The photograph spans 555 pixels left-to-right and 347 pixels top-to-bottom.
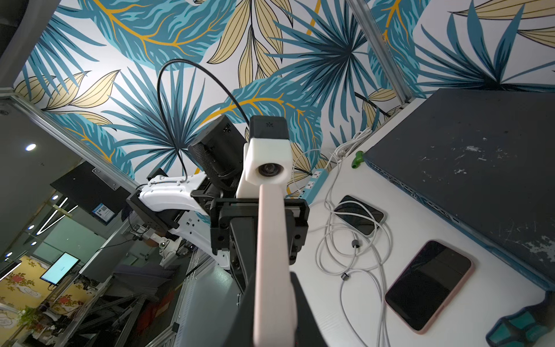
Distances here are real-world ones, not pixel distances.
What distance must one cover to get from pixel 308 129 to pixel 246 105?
10.19 inches

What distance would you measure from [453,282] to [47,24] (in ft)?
3.754

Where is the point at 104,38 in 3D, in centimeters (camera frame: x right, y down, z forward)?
(-51.8, -37.8, 59.7)

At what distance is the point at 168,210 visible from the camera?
0.465 meters

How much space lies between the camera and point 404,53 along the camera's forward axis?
2.054 ft

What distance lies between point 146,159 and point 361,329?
2.733ft

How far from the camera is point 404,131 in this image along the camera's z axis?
572 millimetres

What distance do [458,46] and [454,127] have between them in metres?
0.183

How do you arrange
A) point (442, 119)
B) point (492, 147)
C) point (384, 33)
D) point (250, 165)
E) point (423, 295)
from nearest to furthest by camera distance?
point (250, 165), point (423, 295), point (492, 147), point (442, 119), point (384, 33)

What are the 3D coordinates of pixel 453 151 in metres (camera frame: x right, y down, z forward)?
(0.399, -0.040, 0.430)

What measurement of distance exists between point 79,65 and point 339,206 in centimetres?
92.4

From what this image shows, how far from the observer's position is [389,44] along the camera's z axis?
660 millimetres

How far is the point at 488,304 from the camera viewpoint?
290 millimetres

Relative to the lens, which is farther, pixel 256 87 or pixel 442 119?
pixel 256 87

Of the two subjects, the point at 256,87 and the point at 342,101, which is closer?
the point at 256,87

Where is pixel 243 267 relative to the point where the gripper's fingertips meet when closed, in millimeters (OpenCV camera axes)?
(-22, 16, 48)

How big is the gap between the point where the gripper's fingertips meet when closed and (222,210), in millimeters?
96

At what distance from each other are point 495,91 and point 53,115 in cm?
128.4

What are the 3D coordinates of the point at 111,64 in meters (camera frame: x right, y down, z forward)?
(-0.520, -0.317, 0.627)

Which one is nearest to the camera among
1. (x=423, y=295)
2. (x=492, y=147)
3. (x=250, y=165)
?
(x=250, y=165)

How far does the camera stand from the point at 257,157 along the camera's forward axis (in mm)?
134

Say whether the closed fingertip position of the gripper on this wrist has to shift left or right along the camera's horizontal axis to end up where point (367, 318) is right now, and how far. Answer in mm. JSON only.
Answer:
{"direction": "right", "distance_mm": 186}

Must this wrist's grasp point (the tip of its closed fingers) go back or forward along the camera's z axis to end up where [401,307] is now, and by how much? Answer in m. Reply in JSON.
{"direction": "forward", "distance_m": 0.255}

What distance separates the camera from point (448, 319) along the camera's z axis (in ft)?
1.014

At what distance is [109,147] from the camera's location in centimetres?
72.7

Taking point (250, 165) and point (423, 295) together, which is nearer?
point (250, 165)

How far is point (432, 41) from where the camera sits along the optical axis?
51.9cm
